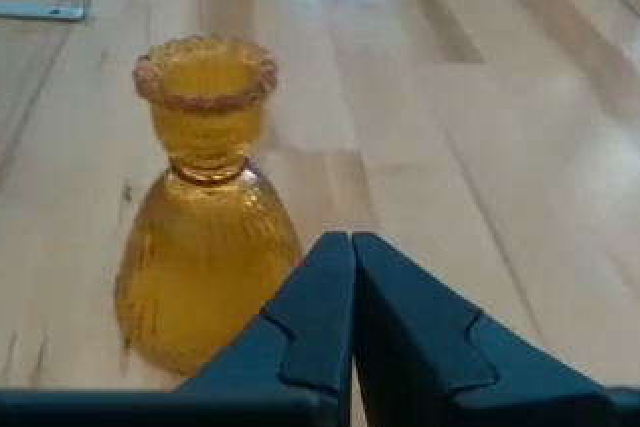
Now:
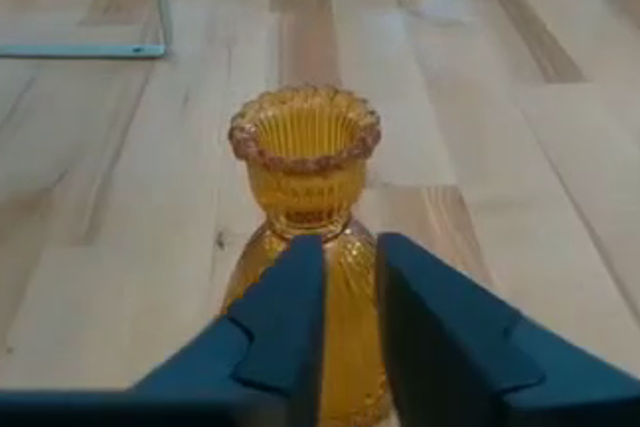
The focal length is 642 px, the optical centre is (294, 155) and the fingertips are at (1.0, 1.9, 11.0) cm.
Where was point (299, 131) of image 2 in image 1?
[200, 72]
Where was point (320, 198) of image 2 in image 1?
[219, 140]
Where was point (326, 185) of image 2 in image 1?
[224, 126]
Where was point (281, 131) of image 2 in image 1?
[183, 71]
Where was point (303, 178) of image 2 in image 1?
[201, 116]
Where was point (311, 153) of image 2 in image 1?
[209, 92]
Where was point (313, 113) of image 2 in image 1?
[215, 57]
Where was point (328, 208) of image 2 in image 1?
[226, 149]
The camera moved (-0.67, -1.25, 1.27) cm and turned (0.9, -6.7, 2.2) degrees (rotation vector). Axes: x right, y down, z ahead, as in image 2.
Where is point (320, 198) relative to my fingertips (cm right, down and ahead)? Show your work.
Same point in image 1: (219, 140)
Lens distortion: small
With the camera's turn undone = (219, 140) rotated by (-0.9, 6.7, -2.2) degrees = (294, 152)
Disparity in y = 152 - 198 = -46 px
Pixels from centre = 152 - 155 = -3 px
Depth = (focal length * move down - pixels from centre * move ahead) / disparity = (642 * (-1.25) - (-3) * 1.27) / (-46) = (-802.5 - (-3.81)) / (-46) = -798.69 / (-46) = 17.4 cm
Right of the camera = (x - centre x) * depth / focal length = (320 - 294) * 17.4 / 642 = 0.7 cm
Down from the camera = (y - centre y) * depth / focal length = (198 - 155) * 17.4 / 642 = 1.2 cm
From the fingertips = (right, down, depth) - fingertips = (0.7, 1.2, 17.4) - (1.0, 1.9, 11.0) = (-0.3, -0.7, 6.4) cm
If I closed now, would that point be between the fingertips? no
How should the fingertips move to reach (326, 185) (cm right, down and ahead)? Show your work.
Same point in image 1: (224, 126)
Lens distortion: small
With the camera's turn undone = (224, 126) rotated by (-0.9, 6.7, -2.2) degrees = (298, 138)
Disparity in y = 138 - 185 = -47 px
Pixels from centre = 138 - 155 = -17 px
Depth = (focal length * move down - pixels from centre * move ahead) / disparity = (642 * (-1.25) - (-17) * 1.27) / (-47) = (-802.5 - (-21.59)) / (-47) = -780.91 / (-47) = 16.6 cm
Right of the camera = (x - centre x) * depth / focal length = (326 - 294) * 16.6 / 642 = 0.8 cm
Down from the camera = (y - centre y) * depth / focal length = (185 - 155) * 16.6 / 642 = 0.8 cm
From the fingertips = (right, down, depth) - fingertips = (0.8, 0.8, 16.6) - (1.0, 1.9, 11.0) = (-0.2, -1.1, 5.6) cm
If I closed now, would that point be between the fingertips? no
